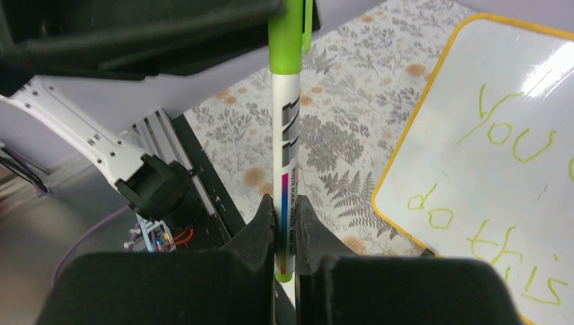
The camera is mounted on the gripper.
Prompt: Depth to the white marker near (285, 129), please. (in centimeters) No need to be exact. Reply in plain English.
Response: 10 cm, roughly.

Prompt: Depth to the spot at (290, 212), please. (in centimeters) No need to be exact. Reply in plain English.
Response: 12 cm, roughly.

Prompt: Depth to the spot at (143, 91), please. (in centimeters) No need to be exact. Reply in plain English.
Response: 64 cm, roughly.

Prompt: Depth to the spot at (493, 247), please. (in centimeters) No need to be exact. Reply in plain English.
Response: 34 cm, roughly.

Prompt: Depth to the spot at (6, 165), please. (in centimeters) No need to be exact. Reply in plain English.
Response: 56 cm, roughly.

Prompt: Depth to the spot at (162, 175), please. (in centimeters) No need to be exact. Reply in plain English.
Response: 40 cm, roughly.

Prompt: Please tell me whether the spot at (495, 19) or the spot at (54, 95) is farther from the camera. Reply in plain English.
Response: The farther one is the spot at (54, 95).

